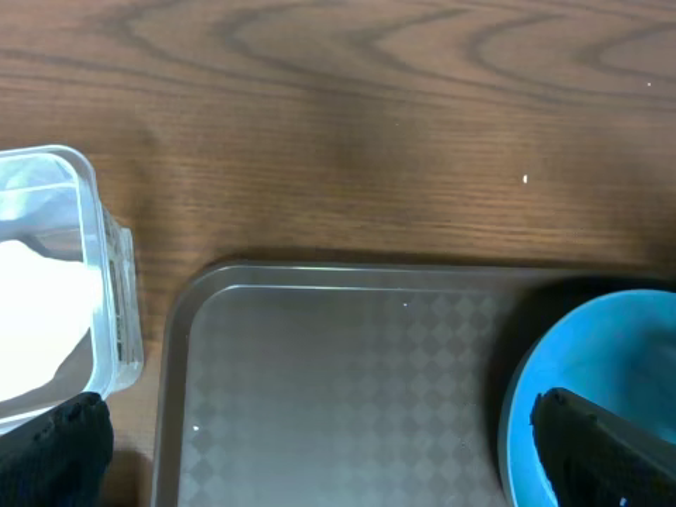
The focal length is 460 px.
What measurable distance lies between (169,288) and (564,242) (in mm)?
293

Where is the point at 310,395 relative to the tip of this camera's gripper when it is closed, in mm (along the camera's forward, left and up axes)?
(205, 13, -59)

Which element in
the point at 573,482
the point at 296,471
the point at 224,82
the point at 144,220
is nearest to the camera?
the point at 573,482

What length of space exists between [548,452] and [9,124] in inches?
15.32

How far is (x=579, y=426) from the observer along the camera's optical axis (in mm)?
80

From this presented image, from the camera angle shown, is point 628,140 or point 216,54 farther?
point 628,140

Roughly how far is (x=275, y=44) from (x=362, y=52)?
0.071m

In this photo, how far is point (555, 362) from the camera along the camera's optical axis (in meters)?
0.302

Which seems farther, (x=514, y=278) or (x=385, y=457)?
(x=514, y=278)

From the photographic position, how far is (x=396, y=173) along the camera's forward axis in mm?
352

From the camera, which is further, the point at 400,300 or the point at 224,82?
the point at 224,82

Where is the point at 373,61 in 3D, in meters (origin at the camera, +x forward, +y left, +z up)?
(0.375, -0.029, 0.157)

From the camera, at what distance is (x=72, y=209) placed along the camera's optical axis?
0.277m

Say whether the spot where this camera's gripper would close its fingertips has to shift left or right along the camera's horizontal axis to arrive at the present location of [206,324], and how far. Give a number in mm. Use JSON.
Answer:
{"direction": "left", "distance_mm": 83}

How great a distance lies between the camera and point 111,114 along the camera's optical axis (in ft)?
1.097

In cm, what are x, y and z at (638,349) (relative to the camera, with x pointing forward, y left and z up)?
(32.5, -20.9, -6.7)

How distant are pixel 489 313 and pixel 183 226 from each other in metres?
0.226

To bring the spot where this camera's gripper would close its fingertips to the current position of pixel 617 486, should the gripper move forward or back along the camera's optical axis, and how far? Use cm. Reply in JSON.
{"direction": "back", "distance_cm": 2.6}

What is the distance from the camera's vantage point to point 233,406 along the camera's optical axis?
0.957 feet

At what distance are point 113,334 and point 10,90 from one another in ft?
0.774

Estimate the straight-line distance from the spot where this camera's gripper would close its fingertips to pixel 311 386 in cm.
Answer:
21.4

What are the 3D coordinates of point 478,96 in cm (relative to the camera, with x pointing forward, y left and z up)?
(37.9, -11.4, 12.9)

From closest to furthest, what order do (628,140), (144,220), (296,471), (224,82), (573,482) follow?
(573,482)
(296,471)
(144,220)
(224,82)
(628,140)

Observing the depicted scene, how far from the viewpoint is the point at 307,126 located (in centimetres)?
35.3

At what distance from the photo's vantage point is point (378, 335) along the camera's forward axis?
0.316 metres

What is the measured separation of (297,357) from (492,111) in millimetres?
250

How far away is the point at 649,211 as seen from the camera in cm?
37.2
